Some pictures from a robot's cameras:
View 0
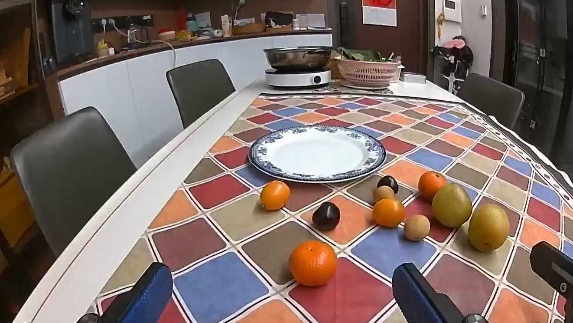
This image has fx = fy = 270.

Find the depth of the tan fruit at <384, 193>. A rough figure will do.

It's roughly 29 centimetres from the lens.

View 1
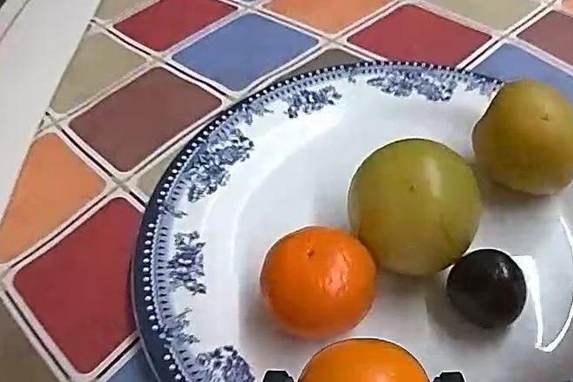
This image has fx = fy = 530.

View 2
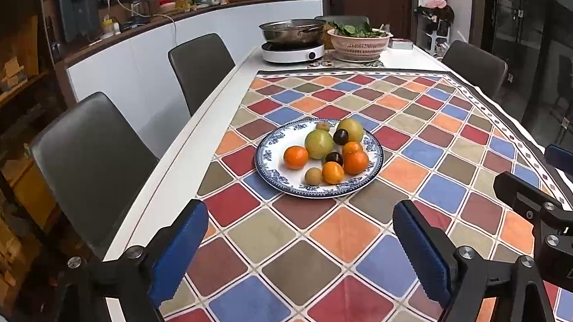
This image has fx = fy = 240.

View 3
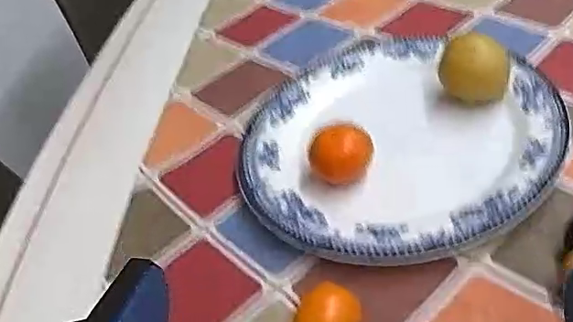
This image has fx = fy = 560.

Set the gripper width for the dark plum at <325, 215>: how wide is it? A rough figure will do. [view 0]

Probably around 3 centimetres.

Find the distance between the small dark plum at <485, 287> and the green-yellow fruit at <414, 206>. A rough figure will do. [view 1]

Roughly 4 centimetres in a straight line.

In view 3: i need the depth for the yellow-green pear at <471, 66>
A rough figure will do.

Maybe 36 centimetres.

